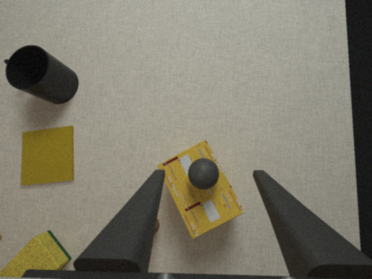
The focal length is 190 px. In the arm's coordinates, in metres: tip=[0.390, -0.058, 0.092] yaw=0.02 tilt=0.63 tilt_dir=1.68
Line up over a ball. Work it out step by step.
Ball: at (203, 174)
Spot straight below the gripper: (207, 170)
Gap right in the image ≈ -0.004 m
Gap up in the image ≈ -0.005 m
Image right, in the arm's axes = (cos(yaw), sin(yaw)) = (cos(0.02), sin(0.02)) = (1.000, 0.020)
Image up, in the arm's axes = (-sin(yaw), cos(yaw)) = (-0.020, 1.000)
Move = gap right * image right + gap up * image up = -0.004 * (1.000, 0.020) + (-0.005) * (-0.020, 1.000) = (-0.004, -0.005) m
Goal = tip + move = (0.390, -0.058) + (-0.004, -0.005) = (0.386, -0.063) m
Length of the move = sqrt((-0.004)^2 + (-0.005)^2) = 0.006 m
Already lined up (within 0.02 m)? 0.006 < 0.02, so yes
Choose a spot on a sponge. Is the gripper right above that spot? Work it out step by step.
Sponge: at (37, 256)
Spot straight below the gripper: (207, 170)
Gap right in the image ≈ -0.287 m
Gap up in the image ≈ -0.150 m
Image right, in the arm's axes = (cos(yaw), sin(yaw)) = (cos(0.02), sin(0.02)) = (1.000, 0.020)
Image up, in the arm's axes = (-sin(yaw), cos(yaw)) = (-0.020, 1.000)
Move = gap right * image right + gap up * image up = -0.287 * (1.000, 0.020) + (-0.150) * (-0.020, 1.000) = (-0.284, -0.156) m
Goal = tip + move = (0.390, -0.058) + (-0.284, -0.156) = (0.106, -0.214) m
Length of the move = sqrt((-0.284)^2 + (-0.156)^2) = 0.324 m
Lined up (within 0.02 m)? 0.324 >= 0.02, so no
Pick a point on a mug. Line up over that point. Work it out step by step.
Mug: at (34, 69)
Spot straight below the gripper: (207, 170)
Gap right in the image ≈ -0.342 m
Gap up in the image ≈ 0.194 m
Image right, in the arm's axes = (cos(yaw), sin(yaw)) = (cos(0.02), sin(0.02)) = (1.000, 0.020)
Image up, in the arm's axes = (-sin(yaw), cos(yaw)) = (-0.020, 1.000)
Move = gap right * image right + gap up * image up = -0.342 * (1.000, 0.020) + 0.194 * (-0.020, 1.000) = (-0.346, 0.187) m
Goal = tip + move = (0.390, -0.058) + (-0.346, 0.187) = (0.044, 0.129) m
Length of the move = sqrt((-0.346)^2 + 0.187^2) = 0.393 m
Already lined up (within 0.02 m)? 0.393 >= 0.02, so no
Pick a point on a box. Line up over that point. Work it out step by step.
Box: at (195, 201)
Spot straight below the gripper: (207, 170)
Gap right in the image ≈ -0.016 m
Gap up in the image ≈ -0.043 m
Image right, in the arm's axes = (cos(yaw), sin(yaw)) = (cos(0.02), sin(0.02)) = (1.000, 0.020)
Image up, in the arm's axes = (-sin(yaw), cos(yaw)) = (-0.020, 1.000)
Move = gap right * image right + gap up * image up = -0.016 * (1.000, 0.020) + (-0.043) * (-0.020, 1.000) = (-0.015, -0.043) m
Goal = tip + move = (0.390, -0.058) + (-0.015, -0.043) = (0.375, -0.101) m
Length of the move = sqrt((-0.015)^2 + (-0.043)^2) = 0.046 m
Already lined up (within 0.02 m)? 0.046 >= 0.02, so no
